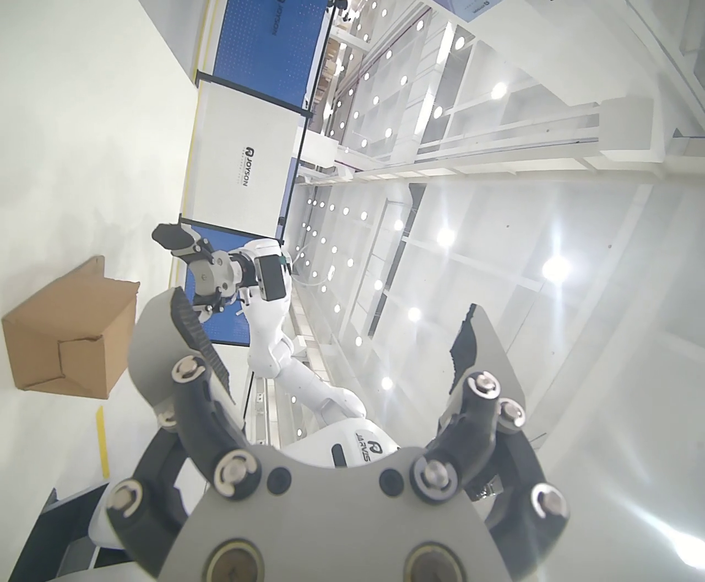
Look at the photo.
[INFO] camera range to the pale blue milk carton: not in the image
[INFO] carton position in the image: (70, 335)
